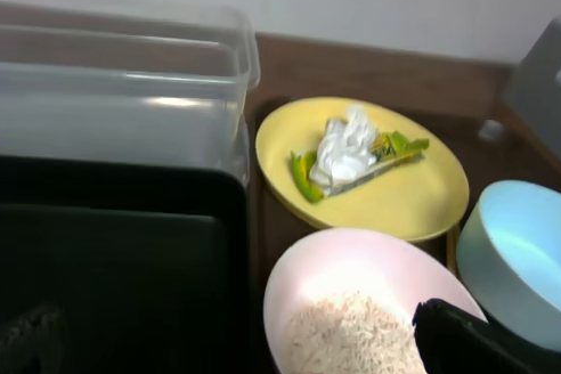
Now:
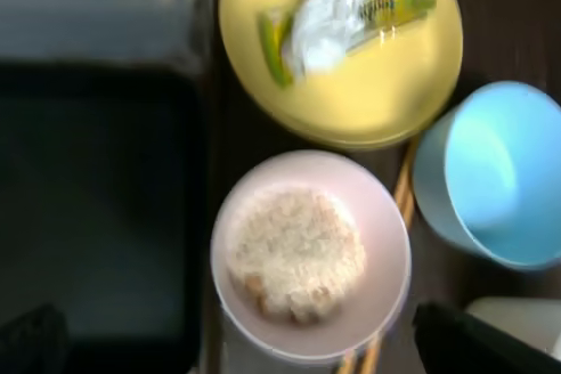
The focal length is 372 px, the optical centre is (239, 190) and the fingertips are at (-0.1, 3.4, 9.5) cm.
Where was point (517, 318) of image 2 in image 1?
out of view
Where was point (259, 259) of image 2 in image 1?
[315, 356]
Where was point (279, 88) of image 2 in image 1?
[311, 204]
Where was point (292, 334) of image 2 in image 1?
out of view
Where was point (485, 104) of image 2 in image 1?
[499, 199]
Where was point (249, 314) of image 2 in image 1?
out of view
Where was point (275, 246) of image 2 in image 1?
[332, 338]
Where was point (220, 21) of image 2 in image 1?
[257, 151]
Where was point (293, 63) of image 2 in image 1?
[321, 179]
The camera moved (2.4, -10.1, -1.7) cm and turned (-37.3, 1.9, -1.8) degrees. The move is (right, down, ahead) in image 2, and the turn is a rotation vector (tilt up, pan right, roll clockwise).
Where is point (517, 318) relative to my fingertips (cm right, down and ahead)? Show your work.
Match in image 1: out of view, so can't triangulate
Depth by eye ≈ 23.2 cm
Right of the camera ≈ 17.6 cm
Down from the camera ≈ 8.1 cm
From the fingertips = (right, down, depth) − fingertips = (17.6, 8.1, 23.2) − (-0.1, 3.4, 9.5) = (17.7, 4.7, 13.7) cm
Would the fingertips close on that exact spot? no
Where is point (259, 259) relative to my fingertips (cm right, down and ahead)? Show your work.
Match in image 1: (315, 356)
Lens distortion: small
Without the rotation = (315, 356) rotated by (37.3, -1.9, 1.8) degrees = (296, 104)
Disparity in y = 104 − 259 = -155 px
Pixels from centre = 104 − 190 = -86 px
Depth = (focal length × move down − pixels from centre × move ahead) / disparity = (372 × (-10.1) − (-86) × (-1.7)) / (-155) = (-3757.2 − 146.2) / (-155) = -3903.4 / (-155) = 25.2 cm
Right of the camera = (x − centre x) × depth / focal length = (259 − 239) × 25.2 / 372 = 1.4 cm
Down from the camera = (y − centre y) × depth / focal length = (259 − 190) × 25.2 / 372 = 4.7 cm
From the fingertips = (right, down, depth) − fingertips = (1.4, 4.7, 25.2) − (-0.1, 3.4, 9.5) = (1.5, 1.3, 15.7) cm
Would the fingertips close on that exact spot? no
